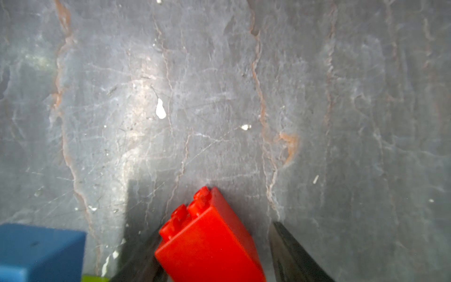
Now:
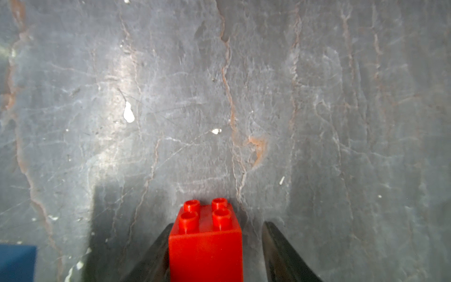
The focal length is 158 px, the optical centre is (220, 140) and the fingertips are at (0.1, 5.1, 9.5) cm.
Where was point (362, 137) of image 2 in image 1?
[409, 134]
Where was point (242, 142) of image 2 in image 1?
[272, 139]
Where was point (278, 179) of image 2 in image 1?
[311, 177]
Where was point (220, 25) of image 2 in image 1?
[250, 18]
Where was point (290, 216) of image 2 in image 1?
[325, 217]
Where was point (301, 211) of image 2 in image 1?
[337, 213]
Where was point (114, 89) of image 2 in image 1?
[147, 86]
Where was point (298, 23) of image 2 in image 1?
[334, 11]
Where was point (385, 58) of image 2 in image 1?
[438, 44]
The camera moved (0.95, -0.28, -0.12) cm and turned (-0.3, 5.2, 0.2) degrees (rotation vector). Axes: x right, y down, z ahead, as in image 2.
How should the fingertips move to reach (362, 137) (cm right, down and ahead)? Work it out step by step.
In image 1: (409, 134)
Lens distortion: small
Corrected for the turn = (409, 134) rotated by (0.3, -5.2, -0.2) degrees = (377, 133)
Shift in x = 377 - 362 = 15 px
Pixels from centre = 377 - 220 = 157 px
Depth = (focal length × move right - pixels from centre × move ahead) / shift = (158 × 0.95 - 157 × (-0.12)) / 15 = (150.1 - (-18.84)) / 15 = 168.94 / 15 = 11.3 cm
Right of the camera = (x - centre x) × depth / focal length = (362 - 220) × 11.3 / 158 = 10.2 cm
Down from the camera = (y - centre y) × depth / focal length = (137 - 140) × 11.3 / 158 = -0.2 cm
Offset = (right, down, depth) - fingertips = (10.2, -0.2, 11.3) - (0.1, 5.1, 9.5) = (10.1, -5.3, 1.8) cm
Is that point where the fingertips would close? no
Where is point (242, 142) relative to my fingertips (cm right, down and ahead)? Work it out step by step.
In image 1: (272, 139)
Lens distortion: small
Corrected for the turn = (272, 139) rotated by (0.3, -5.2, -0.2) degrees = (257, 138)
Shift in x = 257 - 242 = 15 px
Pixels from centre = 257 - 220 = 37 px
Depth = (focal length × move right - pixels from centre × move ahead) / shift = (158 × 0.95 - 37 × (-0.12)) / 15 = (150.1 - (-4.44)) / 15 = 154.54 / 15 = 10.3 cm
Right of the camera = (x - centre x) × depth / focal length = (242 - 220) × 10.3 / 158 = 1.4 cm
Down from the camera = (y - centre y) × depth / focal length = (142 - 140) × 10.3 / 158 = 0.1 cm
Offset = (right, down, depth) - fingertips = (1.4, 0.1, 10.3) - (0.1, 5.1, 9.5) = (1.3, -5.0, 0.8) cm
Is that point where the fingertips would close? no
